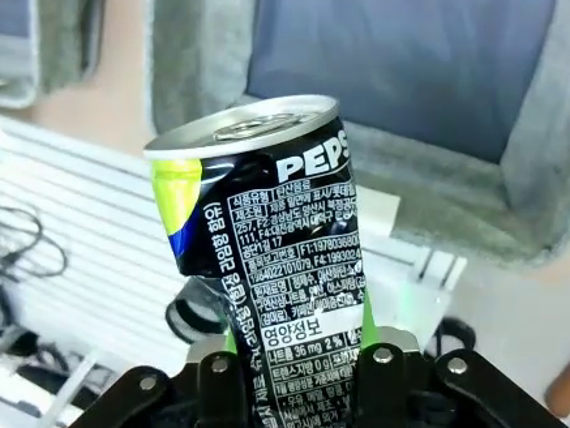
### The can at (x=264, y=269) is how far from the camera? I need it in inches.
Roughly 4.1 in.

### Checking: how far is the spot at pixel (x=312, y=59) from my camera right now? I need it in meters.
Maybe 0.330 m.

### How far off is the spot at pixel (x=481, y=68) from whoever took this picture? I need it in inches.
Roughly 11.8 in.

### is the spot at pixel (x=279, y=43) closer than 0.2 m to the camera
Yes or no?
No.

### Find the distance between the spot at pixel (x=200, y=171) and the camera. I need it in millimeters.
About 99 mm.

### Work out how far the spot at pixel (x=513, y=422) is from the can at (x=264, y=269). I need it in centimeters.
They're about 6.3 cm apart.

